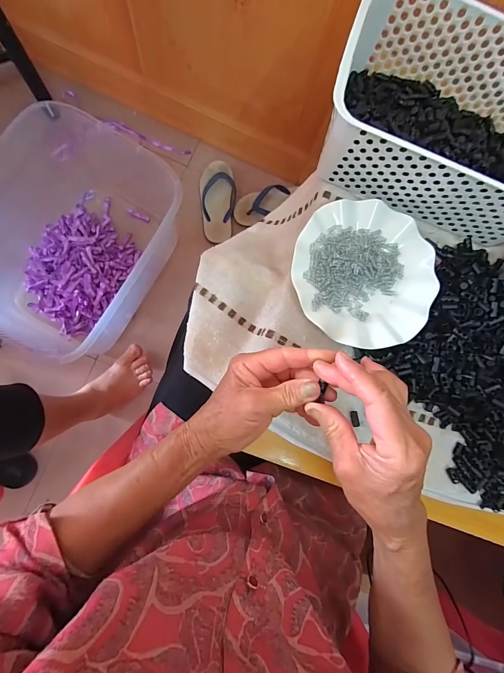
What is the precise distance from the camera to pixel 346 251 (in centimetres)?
40.2

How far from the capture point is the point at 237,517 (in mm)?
361

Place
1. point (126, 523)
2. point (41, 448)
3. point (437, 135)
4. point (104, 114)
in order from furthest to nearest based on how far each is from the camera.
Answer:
point (104, 114) → point (41, 448) → point (437, 135) → point (126, 523)

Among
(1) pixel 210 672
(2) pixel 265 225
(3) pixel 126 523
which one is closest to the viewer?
(1) pixel 210 672

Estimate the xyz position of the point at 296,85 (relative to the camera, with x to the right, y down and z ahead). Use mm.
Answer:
(96, -542, 689)

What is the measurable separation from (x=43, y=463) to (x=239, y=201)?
84.6 centimetres

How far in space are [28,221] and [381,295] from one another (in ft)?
3.070

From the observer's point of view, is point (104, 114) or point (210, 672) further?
point (104, 114)

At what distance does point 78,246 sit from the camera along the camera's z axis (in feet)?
2.622

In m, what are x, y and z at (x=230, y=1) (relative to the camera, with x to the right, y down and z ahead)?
(-0.037, -0.580, 0.551)

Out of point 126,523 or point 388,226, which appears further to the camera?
point 388,226

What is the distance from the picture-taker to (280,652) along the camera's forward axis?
25.4cm

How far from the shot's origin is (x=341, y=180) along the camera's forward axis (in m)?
0.405

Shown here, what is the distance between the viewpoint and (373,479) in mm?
237

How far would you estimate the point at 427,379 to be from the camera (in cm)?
38.8

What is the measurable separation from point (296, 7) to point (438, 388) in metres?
0.638

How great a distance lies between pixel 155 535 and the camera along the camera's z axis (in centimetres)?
33.0

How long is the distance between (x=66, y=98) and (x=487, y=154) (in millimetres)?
1015

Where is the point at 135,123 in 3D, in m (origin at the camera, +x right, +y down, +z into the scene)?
(-0.341, -0.622, 0.929)

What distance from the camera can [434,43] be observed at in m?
0.388

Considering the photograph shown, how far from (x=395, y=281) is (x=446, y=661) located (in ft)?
1.249

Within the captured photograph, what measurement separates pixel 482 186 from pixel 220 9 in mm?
572
